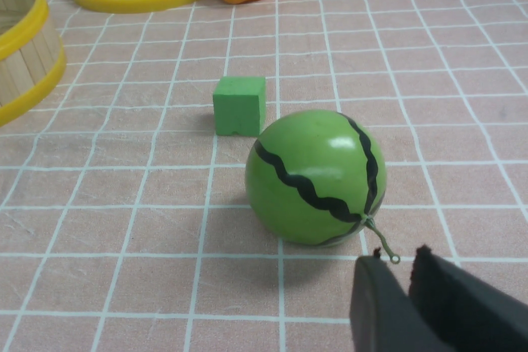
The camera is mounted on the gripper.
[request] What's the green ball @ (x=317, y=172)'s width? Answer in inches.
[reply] The green ball @ (x=317, y=172) has a width of 3 inches.
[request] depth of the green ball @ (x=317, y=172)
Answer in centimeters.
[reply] The green ball @ (x=317, y=172) is at a depth of 23 centimeters.
